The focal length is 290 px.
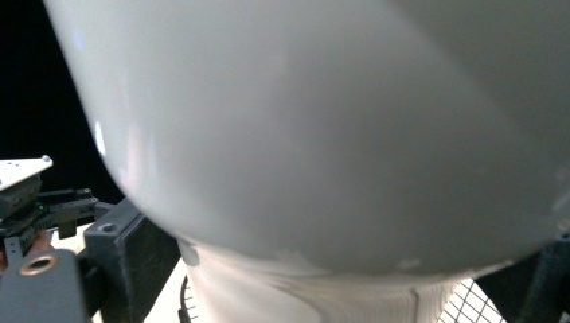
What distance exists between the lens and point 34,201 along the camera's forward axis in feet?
1.08

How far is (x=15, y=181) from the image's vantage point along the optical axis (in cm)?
29.7

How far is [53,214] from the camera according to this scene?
0.33 m

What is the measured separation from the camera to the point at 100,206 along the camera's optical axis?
35.6 cm

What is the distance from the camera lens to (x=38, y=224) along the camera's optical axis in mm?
314

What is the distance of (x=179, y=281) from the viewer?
1.216 feet

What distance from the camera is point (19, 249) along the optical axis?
27.9 centimetres

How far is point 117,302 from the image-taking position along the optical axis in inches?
2.61

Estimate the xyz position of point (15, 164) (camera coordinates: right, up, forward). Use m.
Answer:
(-0.282, -0.004, 0.305)

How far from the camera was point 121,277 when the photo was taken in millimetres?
65

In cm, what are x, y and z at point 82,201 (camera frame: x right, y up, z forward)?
(-24.8, -4.9, 35.6)
